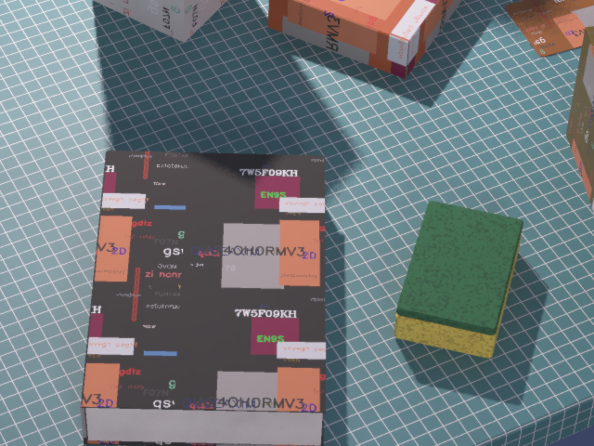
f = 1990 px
farther object (the surface at (502, 113) | the surface at (146, 343)): The surface at (502, 113)
the sponge at (458, 279) distance from viewpoint: 44.4 inches
the book at (208, 302) camera range: 43.4 inches
